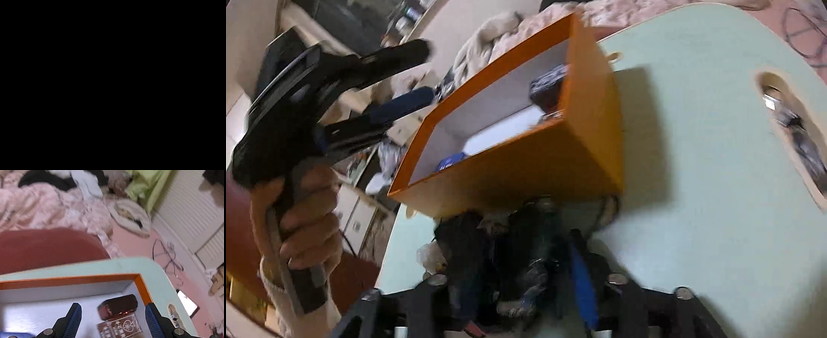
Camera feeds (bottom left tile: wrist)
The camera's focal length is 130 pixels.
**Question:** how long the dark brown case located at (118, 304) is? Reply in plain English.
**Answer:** Roughly 0.065 meters.

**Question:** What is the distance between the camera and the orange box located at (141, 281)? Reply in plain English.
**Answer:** It's 0.206 meters away.

